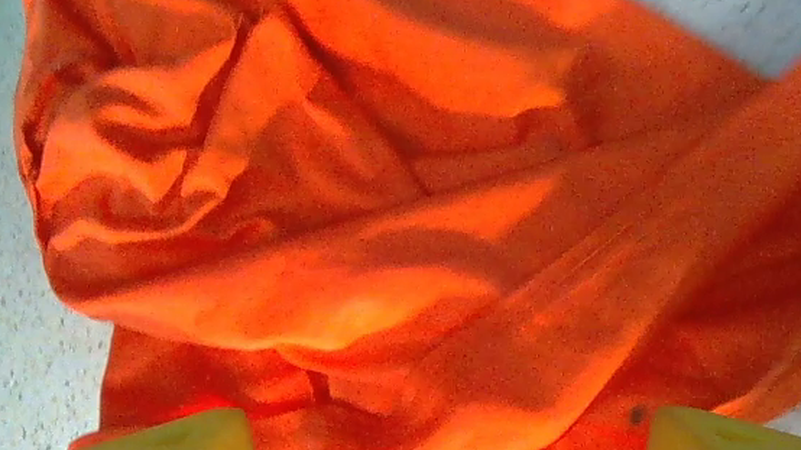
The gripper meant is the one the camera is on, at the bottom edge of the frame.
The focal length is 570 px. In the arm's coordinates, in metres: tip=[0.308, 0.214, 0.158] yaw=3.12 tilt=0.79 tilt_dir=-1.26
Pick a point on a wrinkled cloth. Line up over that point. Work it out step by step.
Wrinkled cloth: pixel (391, 188)
Where the gripper would land: (548, 410)
Gap right in the picture ≈ -0.066 m
Gap up in the picture ≈ 0.093 m
Picture right, in the arm's axes = (cos(yaw), sin(yaw)) = (cos(3.12), sin(3.12)) = (-1.000, 0.022)
Picture up, in the arm's axes = (-sin(yaw), cos(yaw)) = (-0.022, -1.000)
Move = gap right × picture right + gap up × picture up = -0.066 × (-1.000, 0.022) + 0.093 × (-0.022, -1.000) = (0.064, -0.094) m
Goal = tip + move = (0.308, 0.214) + (0.064, -0.094) = (0.372, 0.120) m
Distance to move = √(0.064² + (-0.094)²) = 0.114 m
Lined up before the move (within 0.02 m)? 0.114 ≥ 0.02, so no
